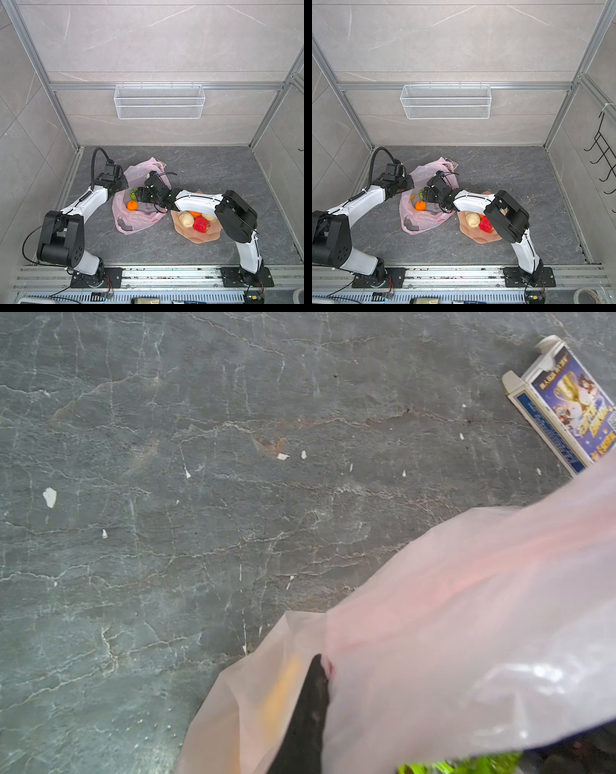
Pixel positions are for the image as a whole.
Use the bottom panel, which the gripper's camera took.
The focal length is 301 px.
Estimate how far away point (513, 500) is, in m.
0.233
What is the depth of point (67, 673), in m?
0.156
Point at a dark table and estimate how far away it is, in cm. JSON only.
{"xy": [136, 480], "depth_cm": 17.7}
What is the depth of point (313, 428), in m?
0.206
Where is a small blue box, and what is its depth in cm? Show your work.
Position in the image: (567, 406)
Edge pixels: (535, 428), (594, 380)
Span in the image = √((594 − 535)² + (428 − 380)²) = 76 px
Actual span ≈ 6.3 cm
Depth = focal length × actual span ÷ span in the image = 301 × 6.3 ÷ 76 = 25.0 cm
